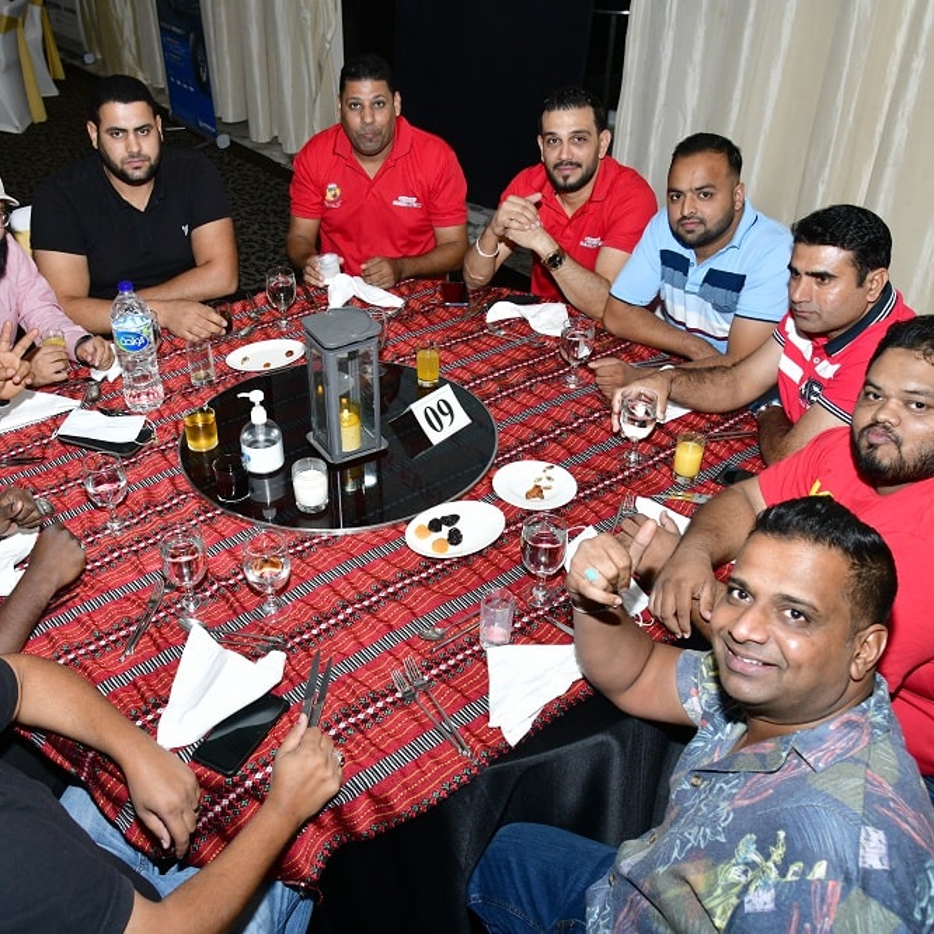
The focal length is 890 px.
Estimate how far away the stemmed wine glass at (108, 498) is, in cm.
240.9
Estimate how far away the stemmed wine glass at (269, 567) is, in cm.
205.5
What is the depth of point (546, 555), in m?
2.086
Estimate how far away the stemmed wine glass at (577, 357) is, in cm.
292.0
